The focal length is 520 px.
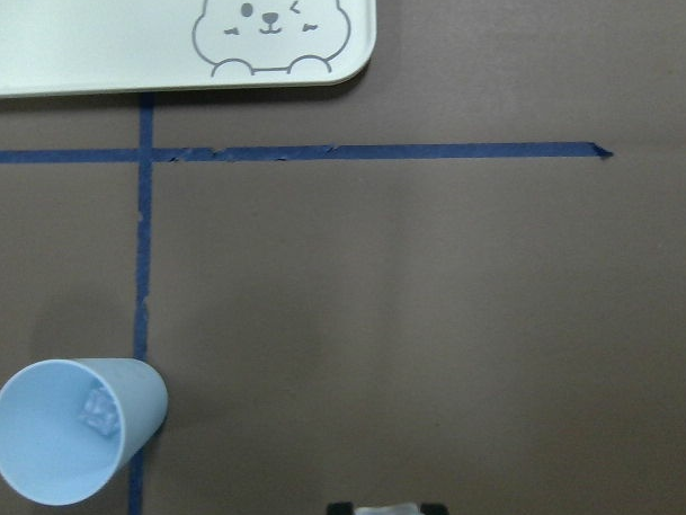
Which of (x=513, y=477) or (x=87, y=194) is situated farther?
(x=87, y=194)

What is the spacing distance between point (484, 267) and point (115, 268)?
257 millimetres

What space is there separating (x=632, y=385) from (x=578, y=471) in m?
0.07

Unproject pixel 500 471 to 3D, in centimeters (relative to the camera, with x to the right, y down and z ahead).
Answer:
(10.3, 14.0, 34.2)

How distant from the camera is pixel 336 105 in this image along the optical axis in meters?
0.36

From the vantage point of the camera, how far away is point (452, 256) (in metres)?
0.35

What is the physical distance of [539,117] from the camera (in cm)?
35.2

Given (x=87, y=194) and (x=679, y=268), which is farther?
(x=87, y=194)

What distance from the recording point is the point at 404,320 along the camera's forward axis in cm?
35.1

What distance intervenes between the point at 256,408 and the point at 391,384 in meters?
0.09

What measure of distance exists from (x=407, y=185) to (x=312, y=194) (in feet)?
0.21

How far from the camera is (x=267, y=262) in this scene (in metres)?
0.36

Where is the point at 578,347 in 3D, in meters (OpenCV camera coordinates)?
(0.155, 0.059, 0.342)

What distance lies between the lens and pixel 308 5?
0.37 m

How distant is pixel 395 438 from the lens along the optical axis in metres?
0.35

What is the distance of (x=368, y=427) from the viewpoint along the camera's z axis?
34.9 centimetres

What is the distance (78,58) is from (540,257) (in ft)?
1.17

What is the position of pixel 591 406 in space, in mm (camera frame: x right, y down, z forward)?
(162, 97, 340)

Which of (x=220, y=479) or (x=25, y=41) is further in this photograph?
(x=25, y=41)

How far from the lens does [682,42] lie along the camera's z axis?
0.35 meters

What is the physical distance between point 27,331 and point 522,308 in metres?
0.34
